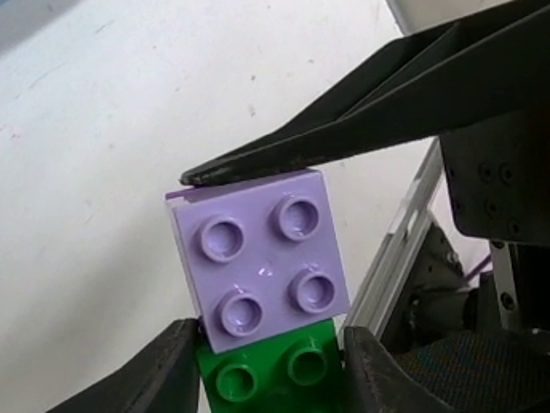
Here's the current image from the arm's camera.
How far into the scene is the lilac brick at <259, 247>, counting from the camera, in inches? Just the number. 5.2
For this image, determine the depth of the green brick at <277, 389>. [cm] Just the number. 14.3
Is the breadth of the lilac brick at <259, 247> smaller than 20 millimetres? no
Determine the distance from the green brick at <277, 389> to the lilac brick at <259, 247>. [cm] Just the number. 3.4
